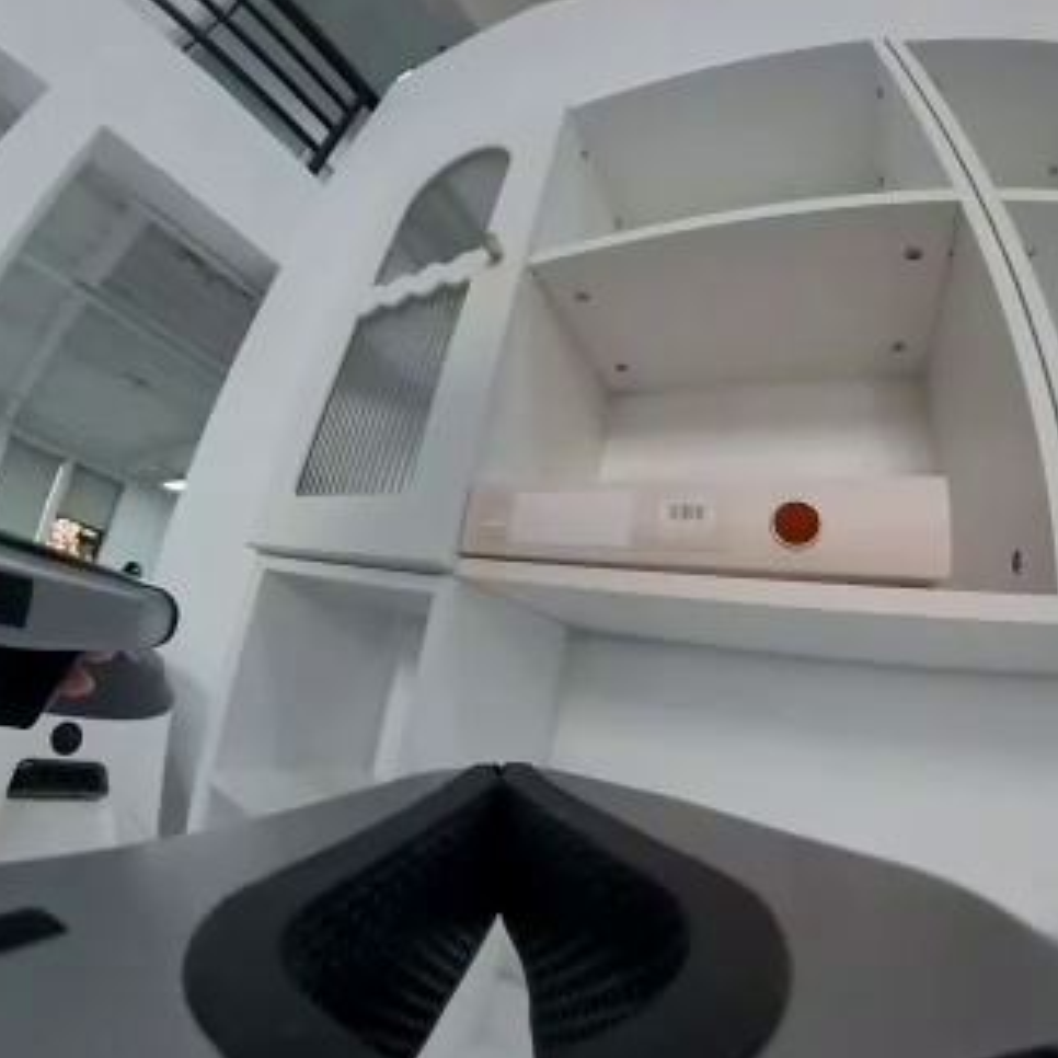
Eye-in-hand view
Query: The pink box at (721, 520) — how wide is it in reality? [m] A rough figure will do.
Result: The pink box at (721, 520) is approximately 0.05 m in width.
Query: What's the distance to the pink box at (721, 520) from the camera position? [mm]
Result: The pink box at (721, 520) appears at a camera distance of 276 mm.
